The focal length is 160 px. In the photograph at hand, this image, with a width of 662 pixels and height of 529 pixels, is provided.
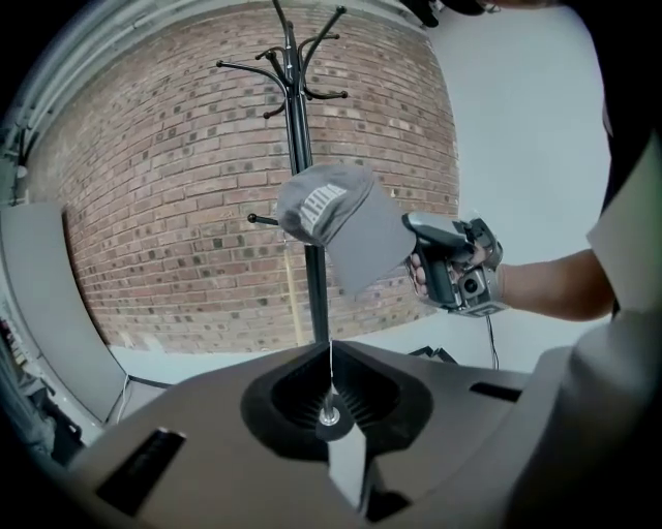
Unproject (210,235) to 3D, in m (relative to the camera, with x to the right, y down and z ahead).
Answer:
(-0.508, -0.129, 0.556)

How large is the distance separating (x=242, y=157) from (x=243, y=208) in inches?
8.17

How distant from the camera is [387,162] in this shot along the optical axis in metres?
0.642

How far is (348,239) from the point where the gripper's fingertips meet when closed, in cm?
10.2

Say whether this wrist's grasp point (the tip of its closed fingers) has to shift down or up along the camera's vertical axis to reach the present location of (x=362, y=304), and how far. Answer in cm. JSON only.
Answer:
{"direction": "down", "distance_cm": 15.9}

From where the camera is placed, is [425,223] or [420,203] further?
[420,203]

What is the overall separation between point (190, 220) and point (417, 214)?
0.789 m

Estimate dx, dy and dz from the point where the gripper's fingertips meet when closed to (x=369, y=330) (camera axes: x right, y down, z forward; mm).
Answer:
(228, 346, 802)

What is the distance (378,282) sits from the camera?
817 mm

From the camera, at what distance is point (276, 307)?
0.721 meters

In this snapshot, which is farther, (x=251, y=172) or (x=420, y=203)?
(x=420, y=203)

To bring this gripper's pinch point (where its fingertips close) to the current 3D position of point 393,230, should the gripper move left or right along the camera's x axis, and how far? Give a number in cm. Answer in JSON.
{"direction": "right", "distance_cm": 5.9}

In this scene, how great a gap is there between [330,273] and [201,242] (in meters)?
0.598

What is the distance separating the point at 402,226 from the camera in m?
0.161

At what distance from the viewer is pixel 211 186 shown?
0.501 meters

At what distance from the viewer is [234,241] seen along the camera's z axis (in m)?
0.589

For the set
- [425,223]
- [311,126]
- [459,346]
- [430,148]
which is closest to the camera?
[425,223]

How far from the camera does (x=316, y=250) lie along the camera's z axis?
1.238ft

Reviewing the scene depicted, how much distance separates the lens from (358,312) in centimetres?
84.7

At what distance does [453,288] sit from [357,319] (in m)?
0.747

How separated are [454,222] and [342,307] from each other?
2.340 ft

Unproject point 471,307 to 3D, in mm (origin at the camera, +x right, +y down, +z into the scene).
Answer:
(180, 54, 159)

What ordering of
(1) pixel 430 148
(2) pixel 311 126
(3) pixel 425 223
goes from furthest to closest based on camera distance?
(1) pixel 430 148, (2) pixel 311 126, (3) pixel 425 223

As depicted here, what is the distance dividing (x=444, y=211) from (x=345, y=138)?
701 millimetres

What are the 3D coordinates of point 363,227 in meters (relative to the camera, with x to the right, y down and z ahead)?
(0.035, -0.041, 0.164)

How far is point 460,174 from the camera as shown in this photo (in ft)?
2.463

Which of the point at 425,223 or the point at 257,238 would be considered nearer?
the point at 425,223
